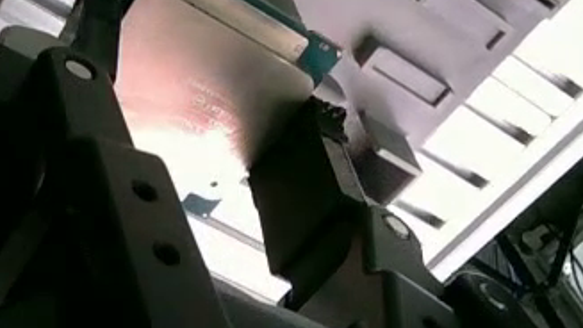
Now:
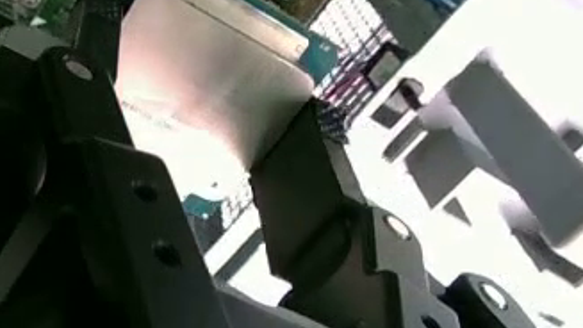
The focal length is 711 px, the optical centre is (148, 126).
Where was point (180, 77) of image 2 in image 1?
moved
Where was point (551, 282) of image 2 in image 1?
hidden
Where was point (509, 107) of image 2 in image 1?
out of view
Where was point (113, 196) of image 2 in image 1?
on the gripper
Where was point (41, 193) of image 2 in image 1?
on the gripper
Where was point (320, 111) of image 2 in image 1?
on the gripper
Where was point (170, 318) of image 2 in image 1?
on the gripper
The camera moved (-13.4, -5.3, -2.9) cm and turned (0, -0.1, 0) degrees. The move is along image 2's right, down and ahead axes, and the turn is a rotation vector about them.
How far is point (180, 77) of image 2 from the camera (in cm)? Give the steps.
Same point in image 1: it moved, so can't triangulate
Depth by eye ≈ 14.3 cm
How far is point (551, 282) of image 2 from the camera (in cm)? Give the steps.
Same point in image 1: hidden, so can't triangulate
Depth by eye ≈ 50.2 cm
